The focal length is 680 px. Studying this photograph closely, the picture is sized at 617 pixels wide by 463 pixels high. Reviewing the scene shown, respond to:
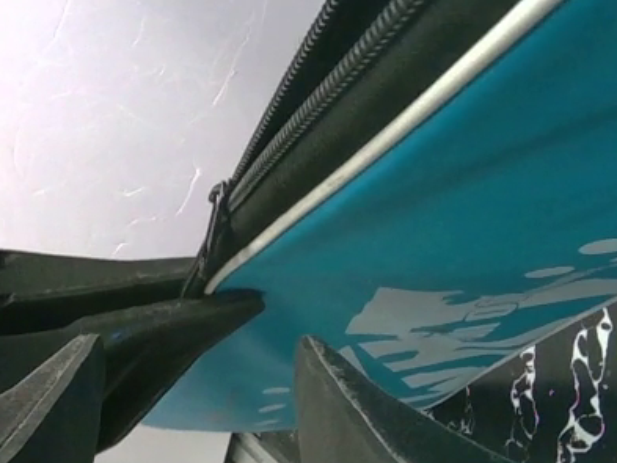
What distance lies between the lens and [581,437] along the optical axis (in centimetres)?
44.7

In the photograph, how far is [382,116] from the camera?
0.372ft

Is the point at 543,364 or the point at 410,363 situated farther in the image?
the point at 543,364

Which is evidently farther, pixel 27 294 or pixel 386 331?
pixel 386 331

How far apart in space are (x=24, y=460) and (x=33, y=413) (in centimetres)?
1.4

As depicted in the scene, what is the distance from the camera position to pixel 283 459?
0.74 m

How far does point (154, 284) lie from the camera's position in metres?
0.20

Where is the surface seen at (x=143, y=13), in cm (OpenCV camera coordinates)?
(-17.9, -23.5, 72.4)

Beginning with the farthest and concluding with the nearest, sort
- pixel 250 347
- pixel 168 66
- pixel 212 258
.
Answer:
1. pixel 168 66
2. pixel 250 347
3. pixel 212 258

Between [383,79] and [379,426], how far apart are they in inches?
2.03

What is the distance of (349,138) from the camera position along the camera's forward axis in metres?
0.12

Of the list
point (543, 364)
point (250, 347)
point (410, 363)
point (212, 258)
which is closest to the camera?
point (212, 258)

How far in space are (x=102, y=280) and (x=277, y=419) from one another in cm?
18.0

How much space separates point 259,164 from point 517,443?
40.6 cm

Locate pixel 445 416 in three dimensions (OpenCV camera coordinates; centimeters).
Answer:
(10.5, 14.6, 54.9)

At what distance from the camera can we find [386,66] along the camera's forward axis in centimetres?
10.6

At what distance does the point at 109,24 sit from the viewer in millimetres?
707

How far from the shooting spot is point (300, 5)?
81.3 centimetres

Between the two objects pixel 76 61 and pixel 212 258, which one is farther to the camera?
pixel 76 61

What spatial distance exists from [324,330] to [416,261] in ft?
0.22

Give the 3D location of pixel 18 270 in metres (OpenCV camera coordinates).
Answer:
(-0.086, 0.011, 0.190)

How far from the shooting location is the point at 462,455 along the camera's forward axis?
0.09m

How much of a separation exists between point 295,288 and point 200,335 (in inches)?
1.31
